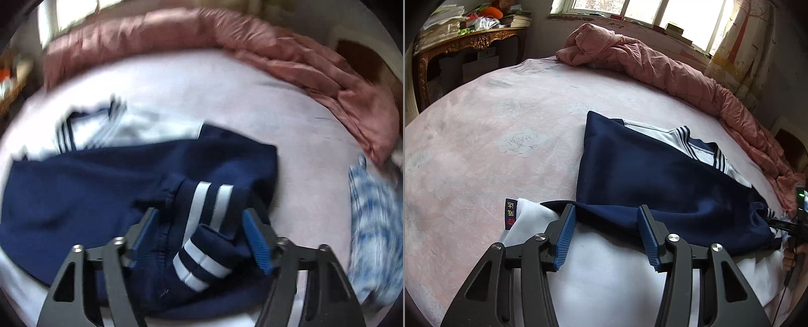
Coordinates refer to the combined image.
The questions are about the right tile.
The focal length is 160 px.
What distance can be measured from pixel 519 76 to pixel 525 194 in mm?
452

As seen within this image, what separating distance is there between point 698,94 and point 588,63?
587mm

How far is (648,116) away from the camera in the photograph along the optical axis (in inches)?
15.02

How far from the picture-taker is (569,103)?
32.0 centimetres

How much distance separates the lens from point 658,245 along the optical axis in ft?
0.228

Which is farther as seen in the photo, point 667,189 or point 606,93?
point 606,93

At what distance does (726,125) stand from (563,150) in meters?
0.882

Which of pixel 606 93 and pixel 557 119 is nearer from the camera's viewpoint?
pixel 557 119

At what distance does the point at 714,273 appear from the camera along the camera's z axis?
0.044m

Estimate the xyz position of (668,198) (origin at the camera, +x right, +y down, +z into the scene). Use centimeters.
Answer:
(8.2, 3.9, 18.6)

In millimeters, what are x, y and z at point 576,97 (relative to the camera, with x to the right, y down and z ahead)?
(-71, -169, 345)

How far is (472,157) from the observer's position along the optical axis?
6.11 inches

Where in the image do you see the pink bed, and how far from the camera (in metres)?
(493, 125), 0.208 metres

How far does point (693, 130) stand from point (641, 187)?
1.220 ft

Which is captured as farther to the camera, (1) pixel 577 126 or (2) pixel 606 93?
(2) pixel 606 93

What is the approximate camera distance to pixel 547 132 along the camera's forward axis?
232 mm

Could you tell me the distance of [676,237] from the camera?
0.239 feet

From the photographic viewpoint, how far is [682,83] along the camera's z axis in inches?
24.73
